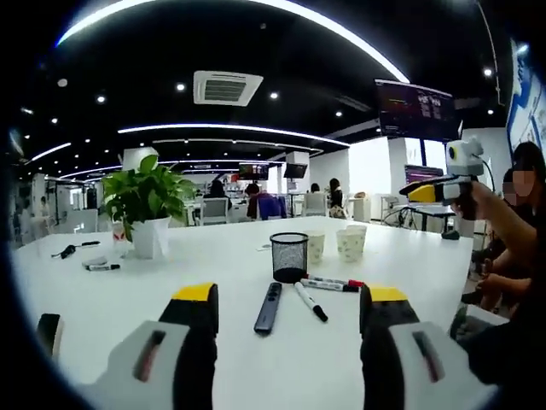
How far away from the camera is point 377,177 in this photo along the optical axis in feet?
15.796

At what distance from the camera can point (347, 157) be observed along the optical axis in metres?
5.281

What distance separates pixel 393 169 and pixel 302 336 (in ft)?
17.558

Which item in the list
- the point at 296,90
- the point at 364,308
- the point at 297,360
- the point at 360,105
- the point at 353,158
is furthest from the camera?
the point at 353,158

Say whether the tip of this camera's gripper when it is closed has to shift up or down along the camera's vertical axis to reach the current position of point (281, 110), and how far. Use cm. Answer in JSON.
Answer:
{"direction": "up", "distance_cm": 188.5}

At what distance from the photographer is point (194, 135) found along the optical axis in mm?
3556

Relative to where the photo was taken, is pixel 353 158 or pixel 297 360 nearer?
pixel 297 360

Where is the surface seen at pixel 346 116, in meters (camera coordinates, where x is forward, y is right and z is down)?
(3.302, 1.342, -1.936)

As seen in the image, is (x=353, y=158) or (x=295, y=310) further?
(x=353, y=158)

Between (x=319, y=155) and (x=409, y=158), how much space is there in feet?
9.887

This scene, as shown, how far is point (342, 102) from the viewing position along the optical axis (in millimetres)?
2793

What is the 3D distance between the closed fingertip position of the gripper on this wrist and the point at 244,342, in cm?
19.9

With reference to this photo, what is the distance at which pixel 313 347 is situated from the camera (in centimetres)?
20.4

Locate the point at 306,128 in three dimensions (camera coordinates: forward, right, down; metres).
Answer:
(3.847, 0.535, -1.828)

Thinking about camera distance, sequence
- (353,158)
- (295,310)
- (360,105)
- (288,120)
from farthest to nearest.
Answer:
1. (353,158)
2. (288,120)
3. (360,105)
4. (295,310)

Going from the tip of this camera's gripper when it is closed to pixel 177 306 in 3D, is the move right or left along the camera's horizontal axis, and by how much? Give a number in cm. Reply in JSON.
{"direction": "left", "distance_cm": 5.3}

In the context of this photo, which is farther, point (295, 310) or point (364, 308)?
point (295, 310)

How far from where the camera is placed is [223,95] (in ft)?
6.689

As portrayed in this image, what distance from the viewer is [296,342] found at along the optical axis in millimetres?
219

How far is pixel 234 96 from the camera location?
209.8 centimetres

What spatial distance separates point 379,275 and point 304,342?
326 mm

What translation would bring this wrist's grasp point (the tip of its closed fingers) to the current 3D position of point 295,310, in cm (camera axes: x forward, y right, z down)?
(19.9, 2.7, 15.7)

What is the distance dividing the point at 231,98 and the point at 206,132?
174.8 cm

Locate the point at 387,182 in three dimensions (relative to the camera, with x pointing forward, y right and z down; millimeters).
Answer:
(4624, 3060, -755)

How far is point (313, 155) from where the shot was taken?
603.5cm

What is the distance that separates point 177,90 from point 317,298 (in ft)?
9.919

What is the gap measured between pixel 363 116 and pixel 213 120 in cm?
311.0
